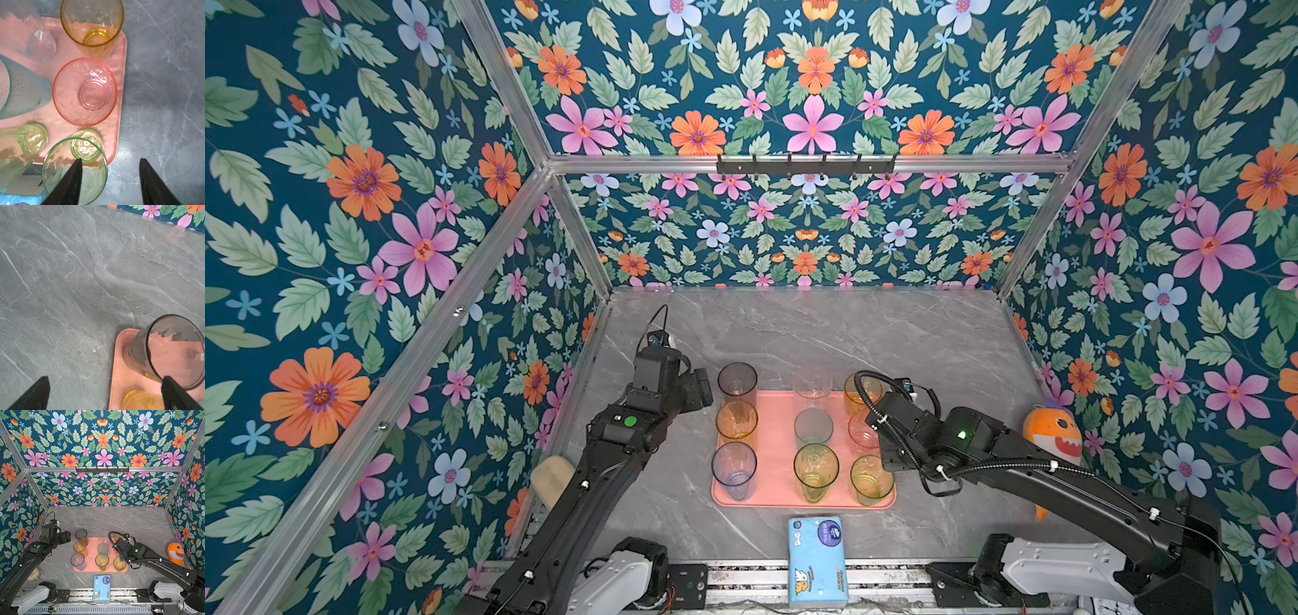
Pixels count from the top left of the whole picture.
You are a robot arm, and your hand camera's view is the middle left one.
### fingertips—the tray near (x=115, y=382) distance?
about 7.8 inches

